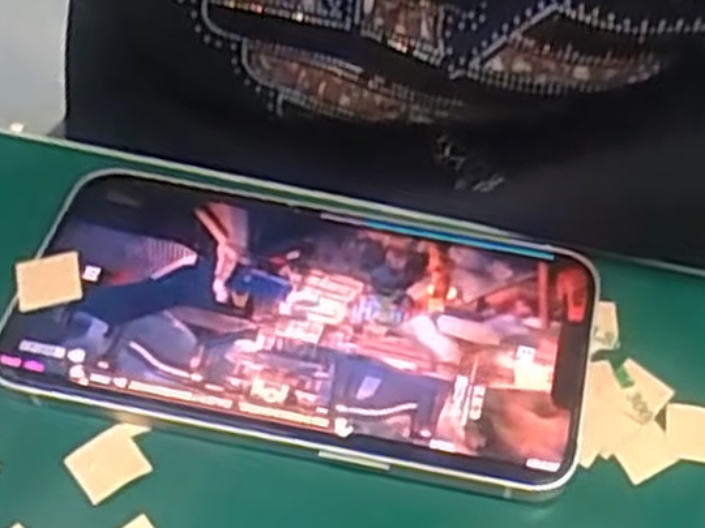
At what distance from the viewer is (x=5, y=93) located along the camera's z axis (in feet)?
4.819

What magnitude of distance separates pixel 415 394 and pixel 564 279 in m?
0.053

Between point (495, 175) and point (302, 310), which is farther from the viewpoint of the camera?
point (495, 175)

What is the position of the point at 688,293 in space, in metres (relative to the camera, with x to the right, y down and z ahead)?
(0.091, 0.008, 0.258)

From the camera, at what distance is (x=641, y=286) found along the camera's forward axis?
0.851 ft

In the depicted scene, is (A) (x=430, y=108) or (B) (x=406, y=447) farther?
(A) (x=430, y=108)

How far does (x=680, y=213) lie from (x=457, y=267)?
2.36 inches

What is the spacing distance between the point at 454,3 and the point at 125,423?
133 millimetres

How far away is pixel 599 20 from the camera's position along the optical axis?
223mm

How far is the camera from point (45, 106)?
4.853 ft

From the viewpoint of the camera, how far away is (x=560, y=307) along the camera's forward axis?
9.93 inches

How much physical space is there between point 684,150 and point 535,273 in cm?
5.1

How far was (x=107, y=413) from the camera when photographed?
9.65 inches

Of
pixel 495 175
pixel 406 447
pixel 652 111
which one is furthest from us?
pixel 495 175

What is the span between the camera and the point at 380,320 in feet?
0.824

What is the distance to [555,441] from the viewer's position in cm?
23.0

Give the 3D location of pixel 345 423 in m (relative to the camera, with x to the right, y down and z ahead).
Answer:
(-0.002, 0.038, 0.235)

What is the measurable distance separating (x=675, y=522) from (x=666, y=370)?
4.1 centimetres

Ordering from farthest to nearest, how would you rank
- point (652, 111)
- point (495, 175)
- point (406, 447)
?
point (495, 175) → point (652, 111) → point (406, 447)

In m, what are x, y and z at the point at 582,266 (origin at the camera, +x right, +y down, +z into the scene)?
(0.062, 0.001, 0.258)

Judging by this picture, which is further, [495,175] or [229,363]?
[495,175]

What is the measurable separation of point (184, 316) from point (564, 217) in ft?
0.357

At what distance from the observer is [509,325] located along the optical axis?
9.82 inches
